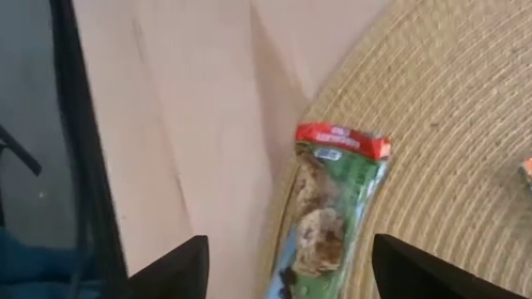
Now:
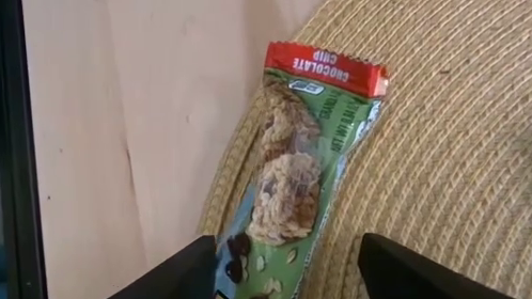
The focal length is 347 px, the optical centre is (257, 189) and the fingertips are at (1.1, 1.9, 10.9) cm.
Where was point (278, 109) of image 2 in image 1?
[308, 174]
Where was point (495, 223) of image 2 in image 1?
[483, 241]
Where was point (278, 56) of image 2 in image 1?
[305, 132]
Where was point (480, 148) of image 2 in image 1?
[467, 184]
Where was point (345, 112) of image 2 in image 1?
[358, 175]
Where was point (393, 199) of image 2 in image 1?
[404, 227]
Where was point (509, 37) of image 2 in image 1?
[481, 94]
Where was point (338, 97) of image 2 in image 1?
[352, 162]
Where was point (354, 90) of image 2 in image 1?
[364, 154]
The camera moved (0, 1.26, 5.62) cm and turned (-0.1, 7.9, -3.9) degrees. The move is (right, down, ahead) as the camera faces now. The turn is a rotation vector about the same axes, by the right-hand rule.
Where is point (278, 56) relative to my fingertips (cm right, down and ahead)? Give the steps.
Match in image 1: (305, 132)
Lens distortion: small
Corrected for the turn = (305, 132) rotated by (0.1, -7.9, 3.9) degrees = (261, 134)
Parallax in y = 134 − 56 = 78 px
Pixels from centre = 134 − 189 = -55 px
Depth = (focal length × move down − pixels from centre × move ahead) / parallax = (347 × 1.26 − (-55) × 5.62) / 78 = (437.22 − (-309.1)) / 78 = 746.32 / 78 = 9.6 cm
Right of the camera = (x − centre x) × depth / focal length = (278 − 257) × 9.6 / 347 = 0.6 cm
Down from the camera = (y − centre y) × depth / focal length = (56 − 189) × 9.6 / 347 = -3.7 cm
From the fingertips = (right, down, depth) − fingertips = (0.6, -3.7, 9.6) − (1.1, 1.9, 10.9) = (-0.5, -5.6, -1.3) cm
Between the fingers? no
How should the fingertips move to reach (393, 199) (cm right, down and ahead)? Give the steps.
Match in image 1: (404, 227)
Lens distortion: small
Corrected for the turn = (404, 227) rotated by (0.1, -7.9, 3.9) degrees = (348, 233)
Parallax in x = 348 − 393 = -45 px
Pixels from centre = 348 − 257 = 91 px
Depth = (focal length × move right − pixels from centre × move ahead) / parallax = (347 × 0 − 91 × 5.62) / (-45) = (0 − 511.42) / (-45) = -511.42 / (-45) = 11.4 cm
Right of the camera = (x − centre x) × depth / focal length = (393 − 257) × 11.4 / 347 = 4.5 cm
Down from the camera = (y − centre y) × depth / focal length = (199 − 189) × 11.4 / 347 = 0.3 cm
From the fingertips = (right, down, depth) − fingertips = (4.5, 0.3, 11.4) − (1.1, 1.9, 10.9) = (3.4, -1.6, 0.5) cm
Between the fingers? maybe
